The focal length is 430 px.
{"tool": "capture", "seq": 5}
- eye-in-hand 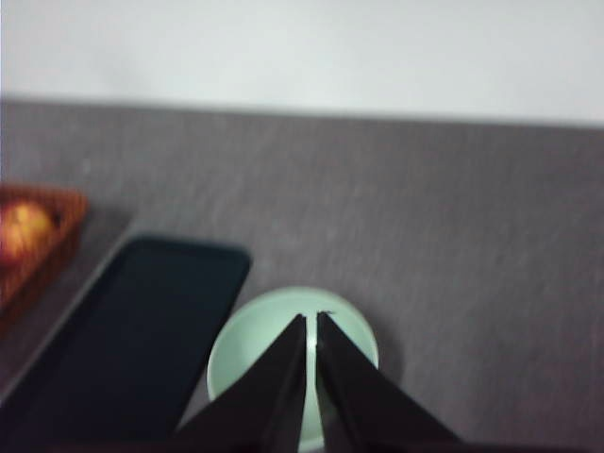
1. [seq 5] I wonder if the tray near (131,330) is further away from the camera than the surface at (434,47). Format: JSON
{"answer": false}
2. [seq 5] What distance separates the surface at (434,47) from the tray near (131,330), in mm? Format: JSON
{"answer_mm": 530}
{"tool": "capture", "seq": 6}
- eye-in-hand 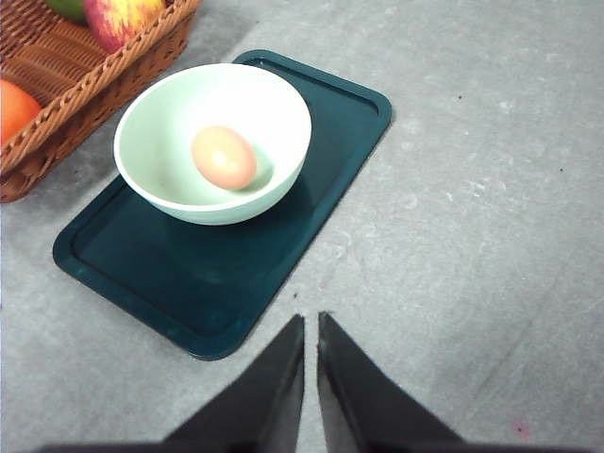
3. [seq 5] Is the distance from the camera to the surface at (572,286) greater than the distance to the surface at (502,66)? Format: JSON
{"answer": false}
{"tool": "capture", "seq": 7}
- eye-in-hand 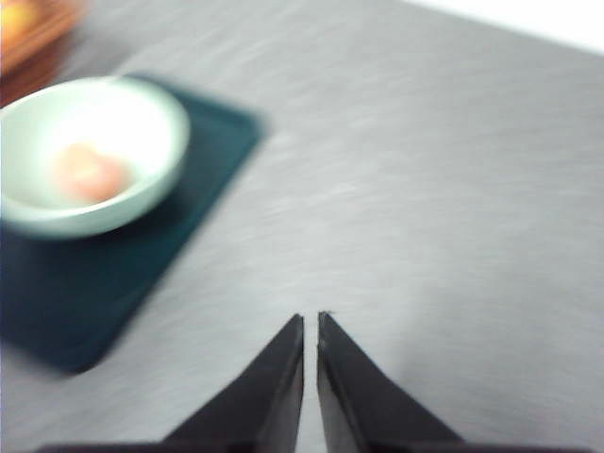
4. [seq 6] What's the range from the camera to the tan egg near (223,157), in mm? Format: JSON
{"answer_mm": 307}
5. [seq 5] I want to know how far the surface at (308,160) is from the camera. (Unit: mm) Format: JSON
{"answer_mm": 635}
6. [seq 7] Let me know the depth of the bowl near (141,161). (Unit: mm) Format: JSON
{"answer_mm": 342}
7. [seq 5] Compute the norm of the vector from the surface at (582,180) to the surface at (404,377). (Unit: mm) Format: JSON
{"answer_mm": 370}
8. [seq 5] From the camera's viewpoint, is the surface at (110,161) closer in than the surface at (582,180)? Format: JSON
{"answer": false}
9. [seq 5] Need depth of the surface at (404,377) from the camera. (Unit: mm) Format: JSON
{"answer_mm": 387}
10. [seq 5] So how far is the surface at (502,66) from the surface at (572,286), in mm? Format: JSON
{"answer_mm": 324}
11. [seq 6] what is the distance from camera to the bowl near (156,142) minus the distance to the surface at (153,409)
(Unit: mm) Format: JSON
{"answer_mm": 56}
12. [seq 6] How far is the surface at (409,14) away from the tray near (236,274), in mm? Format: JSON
{"answer_mm": 338}
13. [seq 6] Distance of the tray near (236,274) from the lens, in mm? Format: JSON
{"answer_mm": 303}
